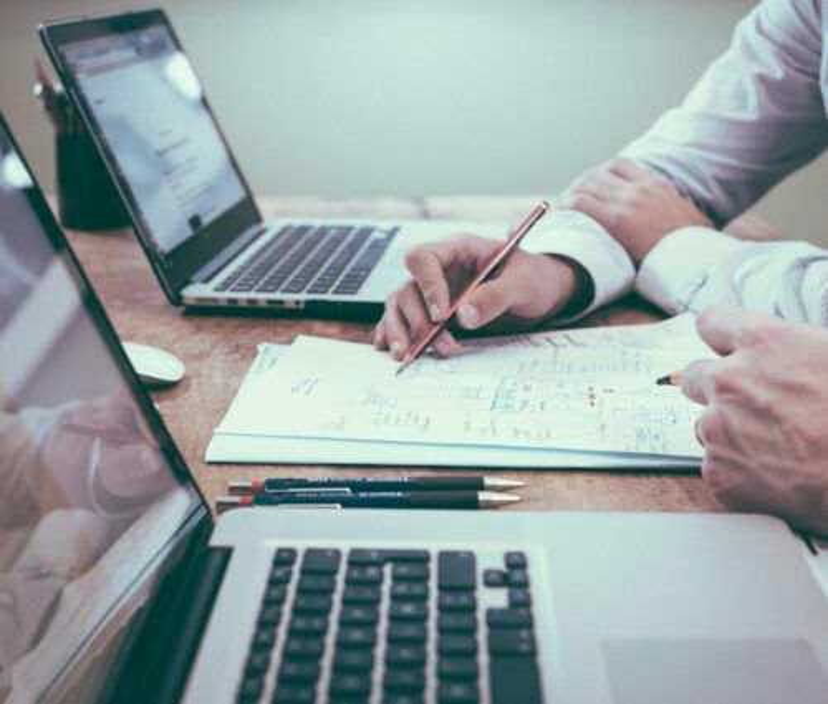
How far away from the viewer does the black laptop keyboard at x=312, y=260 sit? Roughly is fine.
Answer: approximately 99 cm
